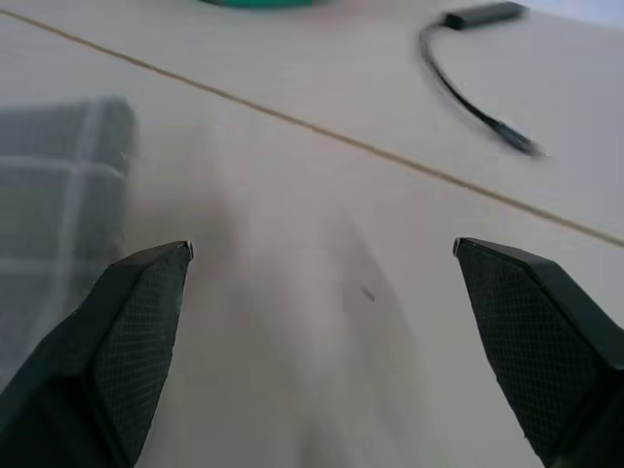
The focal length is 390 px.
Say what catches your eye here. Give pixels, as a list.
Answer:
- pouch (58, 175)

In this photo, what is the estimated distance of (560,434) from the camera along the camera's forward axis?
64mm

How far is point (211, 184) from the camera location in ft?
0.582

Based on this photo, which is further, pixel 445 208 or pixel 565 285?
pixel 445 208

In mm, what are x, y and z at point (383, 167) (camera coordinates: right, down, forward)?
(40, -36, 202)

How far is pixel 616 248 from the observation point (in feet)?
0.610

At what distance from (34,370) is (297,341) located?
94mm

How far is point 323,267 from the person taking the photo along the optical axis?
0.521 ft

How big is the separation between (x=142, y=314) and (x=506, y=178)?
0.196 m

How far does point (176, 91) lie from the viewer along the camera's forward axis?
22.2 centimetres

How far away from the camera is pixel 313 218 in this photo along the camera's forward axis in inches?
6.85

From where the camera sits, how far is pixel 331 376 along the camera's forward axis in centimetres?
13.2

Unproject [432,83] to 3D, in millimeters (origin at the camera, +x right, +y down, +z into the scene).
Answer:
(86, -104, 262)

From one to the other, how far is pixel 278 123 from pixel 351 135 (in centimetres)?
4.1

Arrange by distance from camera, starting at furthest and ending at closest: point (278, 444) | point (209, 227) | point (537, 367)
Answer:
point (209, 227), point (278, 444), point (537, 367)

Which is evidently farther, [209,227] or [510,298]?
[209,227]

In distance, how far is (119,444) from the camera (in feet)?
0.208

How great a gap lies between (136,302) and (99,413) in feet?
0.061
